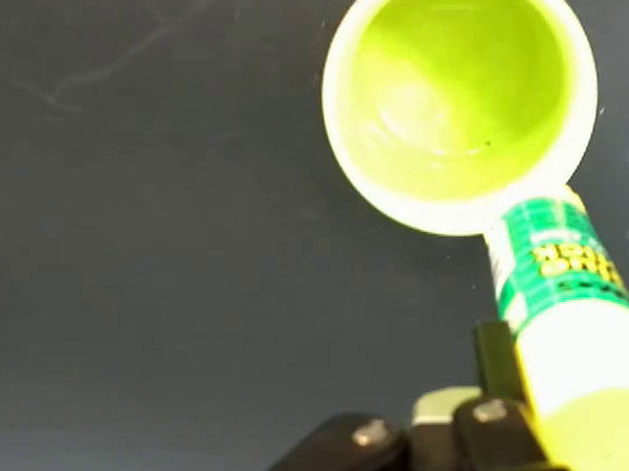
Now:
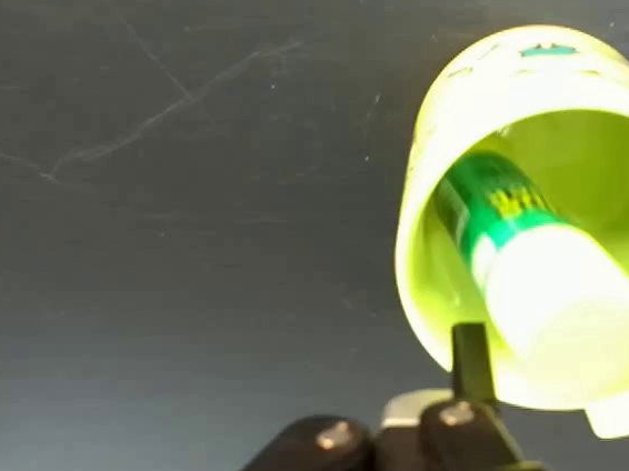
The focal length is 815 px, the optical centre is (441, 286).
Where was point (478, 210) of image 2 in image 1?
moved
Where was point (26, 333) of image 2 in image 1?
[28, 246]
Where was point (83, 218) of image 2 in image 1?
[79, 136]
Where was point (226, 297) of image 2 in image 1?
[200, 207]
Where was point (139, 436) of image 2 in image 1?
[126, 343]
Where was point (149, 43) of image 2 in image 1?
out of view
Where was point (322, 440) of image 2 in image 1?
on the gripper
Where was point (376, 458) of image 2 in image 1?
on the gripper
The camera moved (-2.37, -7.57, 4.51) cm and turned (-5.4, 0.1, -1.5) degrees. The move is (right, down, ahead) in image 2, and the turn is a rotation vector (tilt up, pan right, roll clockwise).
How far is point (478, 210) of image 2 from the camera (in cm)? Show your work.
In image 1: it moved, so can't triangulate
Depth by eye ≈ 21.4 cm
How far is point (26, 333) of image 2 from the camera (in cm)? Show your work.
In image 1: (28, 246)
Lens distortion: small
Corrected for the turn = (28, 246) rotated by (5.4, -0.1, 1.5) degrees = (24, 157)
Shift in y = 157 − 333 = -176 px
Pixels from centre = 157 − 286 = -129 px
Depth = (focal length × move down − pixels from centre × move ahead) ÷ shift = (815 × (-7.57) − (-129) × 4.51) ÷ (-176) = (-6169.55 − (-581.79)) ÷ (-176) = -5587.76 ÷ (-176) = 31.7 cm
